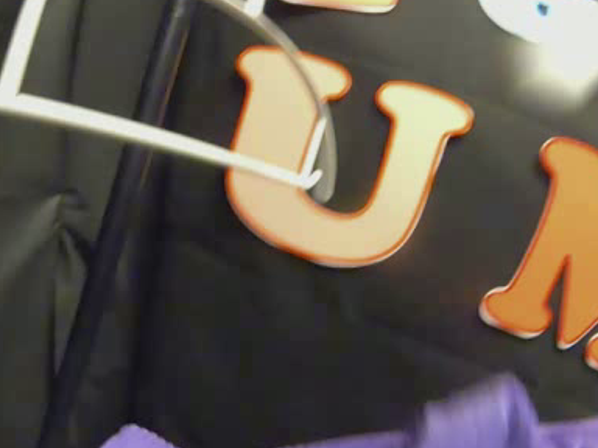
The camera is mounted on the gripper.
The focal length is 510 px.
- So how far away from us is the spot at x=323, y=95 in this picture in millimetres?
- 670 mm
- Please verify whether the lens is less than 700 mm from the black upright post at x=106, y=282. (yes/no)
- yes
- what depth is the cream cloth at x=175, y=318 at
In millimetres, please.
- can't see any cream cloth
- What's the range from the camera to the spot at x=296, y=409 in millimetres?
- 739 mm
